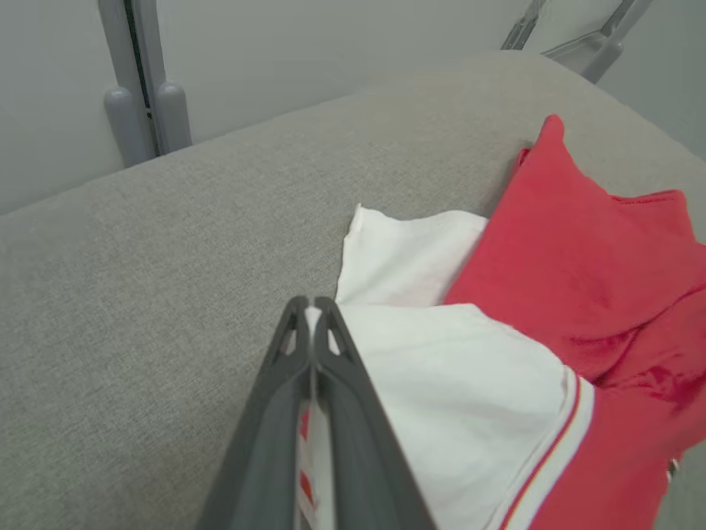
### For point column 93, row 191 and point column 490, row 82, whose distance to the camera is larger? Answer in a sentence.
Point column 490, row 82 is deeper.

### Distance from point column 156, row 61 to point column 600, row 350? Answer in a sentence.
They're about 558 mm apart.

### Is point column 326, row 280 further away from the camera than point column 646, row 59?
nope

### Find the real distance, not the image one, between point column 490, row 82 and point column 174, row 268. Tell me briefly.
About 414 mm, straight-line.

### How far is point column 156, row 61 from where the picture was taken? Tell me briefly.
About 448 mm.

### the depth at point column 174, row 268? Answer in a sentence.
I'd say 194 mm.

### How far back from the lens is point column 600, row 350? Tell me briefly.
200 mm from the camera.

